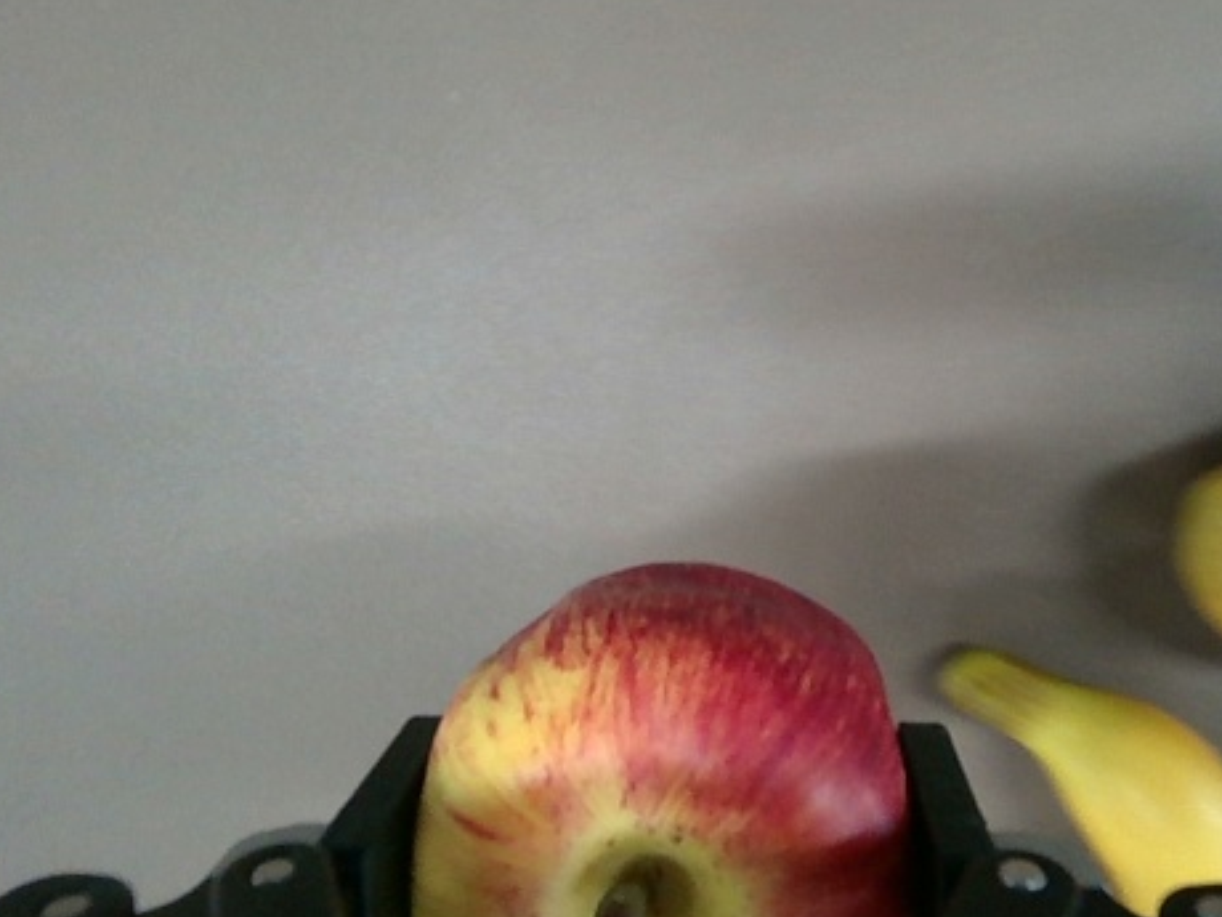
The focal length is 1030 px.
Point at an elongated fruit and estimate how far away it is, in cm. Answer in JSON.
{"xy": [1164, 814], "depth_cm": 23.4}
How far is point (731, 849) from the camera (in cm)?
12.7
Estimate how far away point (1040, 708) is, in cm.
24.6
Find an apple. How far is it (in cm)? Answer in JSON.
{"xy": [662, 814], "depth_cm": 12.6}
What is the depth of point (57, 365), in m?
0.282
